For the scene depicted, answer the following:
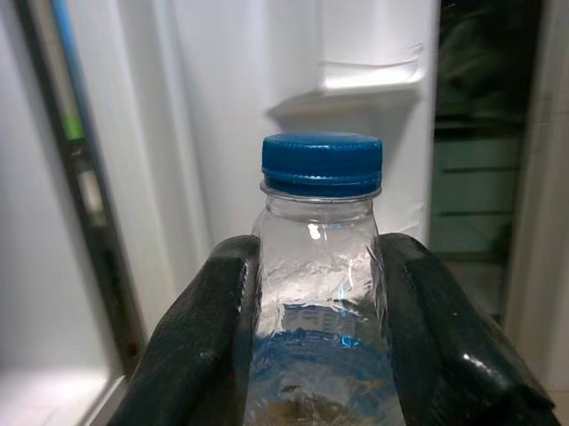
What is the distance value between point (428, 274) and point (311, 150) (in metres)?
0.04

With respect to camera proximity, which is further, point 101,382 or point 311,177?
point 101,382

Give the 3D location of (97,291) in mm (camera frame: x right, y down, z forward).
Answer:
(-166, 68, 318)

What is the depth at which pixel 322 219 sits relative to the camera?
0.08 meters

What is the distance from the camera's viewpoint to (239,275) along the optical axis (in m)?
0.07

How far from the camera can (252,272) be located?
0.264 feet

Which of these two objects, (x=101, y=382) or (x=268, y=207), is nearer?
(x=268, y=207)

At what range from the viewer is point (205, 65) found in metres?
0.29

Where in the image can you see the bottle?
(319,303)

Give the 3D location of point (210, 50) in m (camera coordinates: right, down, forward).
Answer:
(-0.062, -0.134, 0.292)

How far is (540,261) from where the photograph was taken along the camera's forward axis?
0.88 metres

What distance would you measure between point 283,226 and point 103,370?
34.3 cm

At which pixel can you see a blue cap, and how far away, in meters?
[320, 160], 0.074 meters

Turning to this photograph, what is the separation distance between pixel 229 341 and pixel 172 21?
11.32 inches

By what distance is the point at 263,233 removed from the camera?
9.1 cm

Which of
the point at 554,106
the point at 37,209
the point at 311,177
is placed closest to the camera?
the point at 311,177

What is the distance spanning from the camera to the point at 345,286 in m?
0.08

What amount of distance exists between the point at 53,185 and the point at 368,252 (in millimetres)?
297

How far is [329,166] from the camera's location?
0.07m
